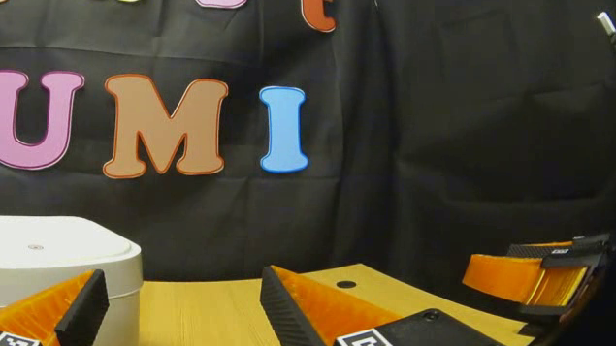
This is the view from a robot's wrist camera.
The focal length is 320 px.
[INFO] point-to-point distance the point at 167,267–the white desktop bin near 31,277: 63.6 centimeters.
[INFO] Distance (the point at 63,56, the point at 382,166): 106.2 centimeters.
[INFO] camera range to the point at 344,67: 98.2 centimeters.
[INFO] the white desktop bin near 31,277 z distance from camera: 16.5 centimeters.
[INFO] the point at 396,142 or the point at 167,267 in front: The point at 167,267.
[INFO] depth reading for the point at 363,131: 101.6 centimeters.
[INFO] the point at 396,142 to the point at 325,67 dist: 38.6 centimeters.
